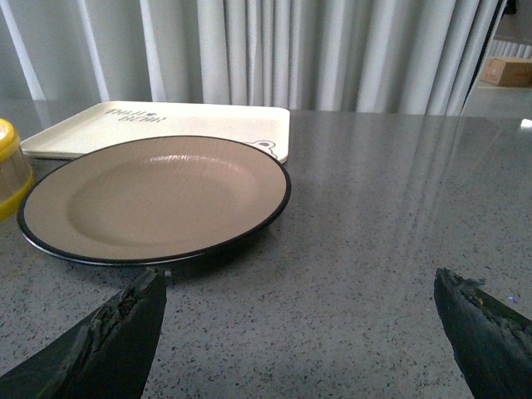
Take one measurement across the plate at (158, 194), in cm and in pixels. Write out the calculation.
True size ≈ 21.2 cm
Edge pixels: (18, 214), (290, 187)
Size in the image = √((290 − 18)² + (214 − 187)²) = 273 px
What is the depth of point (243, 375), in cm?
19.1
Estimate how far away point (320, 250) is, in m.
0.294
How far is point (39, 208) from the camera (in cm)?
25.9
